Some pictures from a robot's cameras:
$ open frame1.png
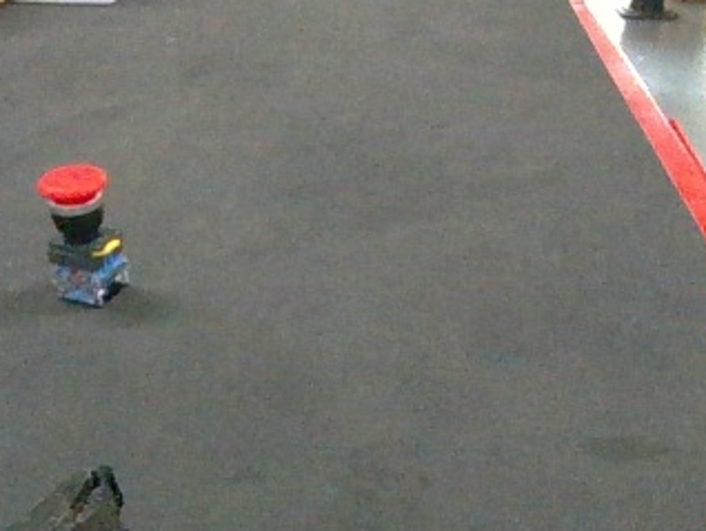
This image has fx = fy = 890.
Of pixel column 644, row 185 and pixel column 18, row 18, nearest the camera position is pixel column 644, row 185.
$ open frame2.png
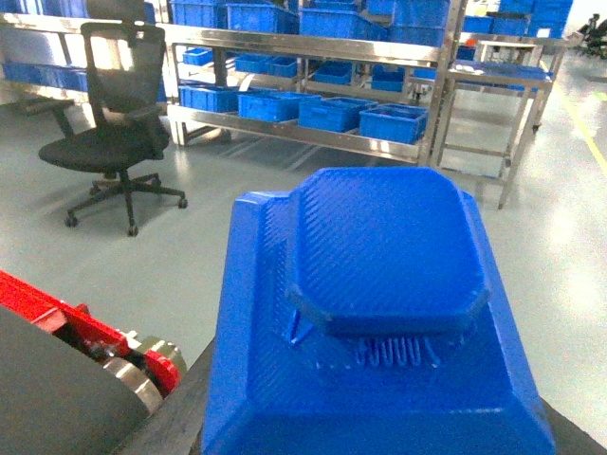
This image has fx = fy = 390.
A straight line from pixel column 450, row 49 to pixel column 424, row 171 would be 2.369 meters long.
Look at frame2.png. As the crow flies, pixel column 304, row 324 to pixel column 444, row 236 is 0.028 meters.
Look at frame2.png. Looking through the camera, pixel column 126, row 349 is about 0.416 meters away.
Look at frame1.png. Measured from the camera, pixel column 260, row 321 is 0.530 meters away.
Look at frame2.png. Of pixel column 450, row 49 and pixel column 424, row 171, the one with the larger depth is pixel column 450, row 49.
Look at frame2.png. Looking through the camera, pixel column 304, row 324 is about 0.063 meters away.
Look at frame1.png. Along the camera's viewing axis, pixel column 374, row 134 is 0.806 meters out.
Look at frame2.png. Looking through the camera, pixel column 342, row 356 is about 0.062 meters away.
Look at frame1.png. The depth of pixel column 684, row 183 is 0.712 meters.
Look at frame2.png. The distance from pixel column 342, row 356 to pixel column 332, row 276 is 0.013 meters.
